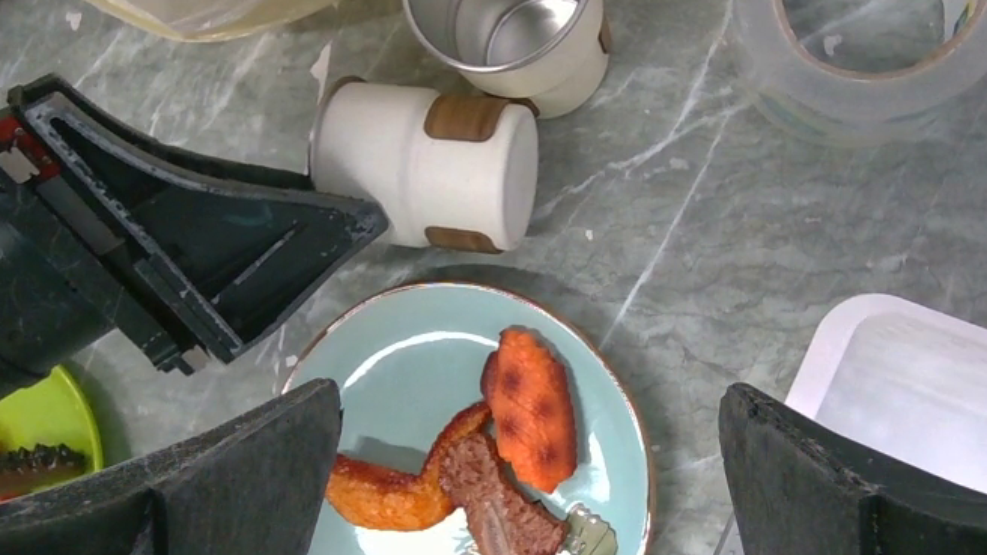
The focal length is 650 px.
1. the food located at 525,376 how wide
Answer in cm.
3.6 centimeters
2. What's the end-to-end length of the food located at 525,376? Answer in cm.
7.6 centimeters
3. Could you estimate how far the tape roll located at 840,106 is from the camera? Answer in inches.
10.1 inches
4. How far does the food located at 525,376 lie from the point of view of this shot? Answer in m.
0.300 meters
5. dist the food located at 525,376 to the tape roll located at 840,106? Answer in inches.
6.8 inches
